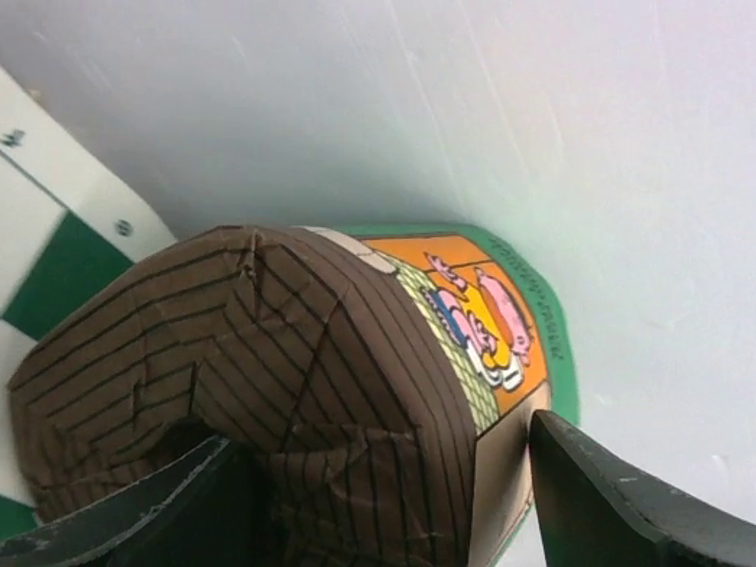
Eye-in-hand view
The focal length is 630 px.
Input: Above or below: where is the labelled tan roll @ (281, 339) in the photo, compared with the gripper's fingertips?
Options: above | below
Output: above
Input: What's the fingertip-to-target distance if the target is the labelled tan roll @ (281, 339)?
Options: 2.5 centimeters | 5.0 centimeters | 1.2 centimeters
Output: 5.0 centimeters
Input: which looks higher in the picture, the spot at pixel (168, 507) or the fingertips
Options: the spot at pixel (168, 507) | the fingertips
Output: the fingertips
